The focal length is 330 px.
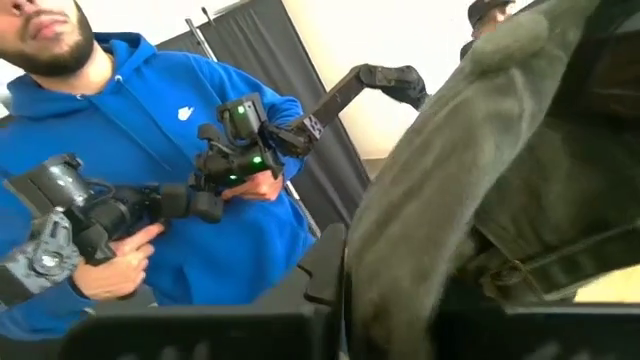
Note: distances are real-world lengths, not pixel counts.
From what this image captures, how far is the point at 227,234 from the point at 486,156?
697mm

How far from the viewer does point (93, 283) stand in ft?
1.61

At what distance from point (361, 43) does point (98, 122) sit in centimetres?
183.3

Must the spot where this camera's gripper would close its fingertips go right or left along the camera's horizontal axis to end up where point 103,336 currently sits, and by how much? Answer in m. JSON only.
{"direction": "left", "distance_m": 0.035}

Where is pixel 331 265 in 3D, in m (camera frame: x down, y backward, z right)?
(0.019, -0.073, 0.001)

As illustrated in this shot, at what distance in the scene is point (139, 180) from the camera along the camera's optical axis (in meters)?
0.68

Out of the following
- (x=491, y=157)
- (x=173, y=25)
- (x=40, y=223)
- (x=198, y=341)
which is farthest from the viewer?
(x=173, y=25)

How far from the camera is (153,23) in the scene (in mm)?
1892

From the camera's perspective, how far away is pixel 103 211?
48.5cm

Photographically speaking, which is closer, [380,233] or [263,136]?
[380,233]

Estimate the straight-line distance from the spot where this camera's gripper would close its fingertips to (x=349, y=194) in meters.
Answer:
2.29

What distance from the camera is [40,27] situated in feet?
1.88

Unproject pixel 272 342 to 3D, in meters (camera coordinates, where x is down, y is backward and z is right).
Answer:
(0.018, -0.035, -0.006)

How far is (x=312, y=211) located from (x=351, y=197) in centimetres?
31.0

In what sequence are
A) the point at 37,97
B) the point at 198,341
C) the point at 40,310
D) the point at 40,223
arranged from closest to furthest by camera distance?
the point at 198,341 → the point at 40,223 → the point at 40,310 → the point at 37,97

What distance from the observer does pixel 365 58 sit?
7.200 feet

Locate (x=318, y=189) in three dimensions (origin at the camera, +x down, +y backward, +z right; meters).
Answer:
(0.057, -2.299, -0.045)

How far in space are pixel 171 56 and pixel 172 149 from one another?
0.25m

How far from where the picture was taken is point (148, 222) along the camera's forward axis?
59.0cm

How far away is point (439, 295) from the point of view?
0.06 m

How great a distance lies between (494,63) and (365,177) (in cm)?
233.3

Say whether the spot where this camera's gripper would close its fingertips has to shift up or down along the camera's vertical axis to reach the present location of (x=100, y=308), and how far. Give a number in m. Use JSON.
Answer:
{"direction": "down", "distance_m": 0.188}

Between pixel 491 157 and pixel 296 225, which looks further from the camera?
pixel 296 225

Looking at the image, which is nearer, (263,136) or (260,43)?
(263,136)

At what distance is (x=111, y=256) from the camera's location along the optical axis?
1.554 ft

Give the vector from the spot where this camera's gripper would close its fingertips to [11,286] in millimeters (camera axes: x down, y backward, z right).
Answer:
(104, -264, -377)

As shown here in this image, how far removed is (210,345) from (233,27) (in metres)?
2.20
